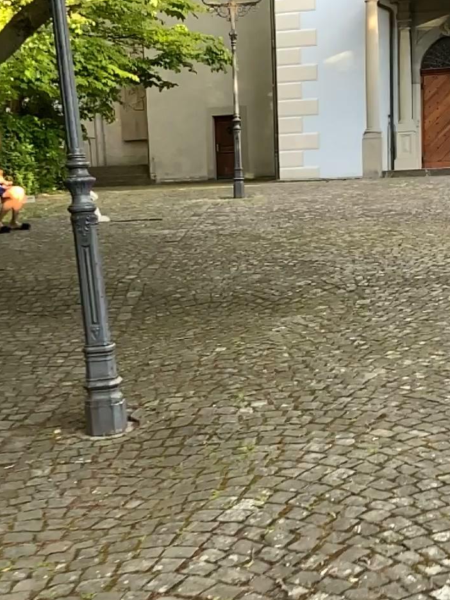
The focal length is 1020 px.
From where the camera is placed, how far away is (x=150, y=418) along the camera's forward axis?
471 centimetres

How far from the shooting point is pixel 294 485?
3578mm

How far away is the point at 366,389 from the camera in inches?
184

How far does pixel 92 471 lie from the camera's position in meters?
4.14

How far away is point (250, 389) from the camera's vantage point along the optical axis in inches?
193

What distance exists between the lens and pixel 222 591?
2.80 metres

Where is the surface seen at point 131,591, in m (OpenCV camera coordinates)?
(-0.27, 0.83, 2.90)

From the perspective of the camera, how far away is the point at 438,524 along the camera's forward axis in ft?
10.1

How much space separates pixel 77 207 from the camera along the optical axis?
4.56m

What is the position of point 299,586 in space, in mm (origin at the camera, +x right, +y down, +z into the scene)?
(203, 783, 2765)

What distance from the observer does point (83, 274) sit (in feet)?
14.5
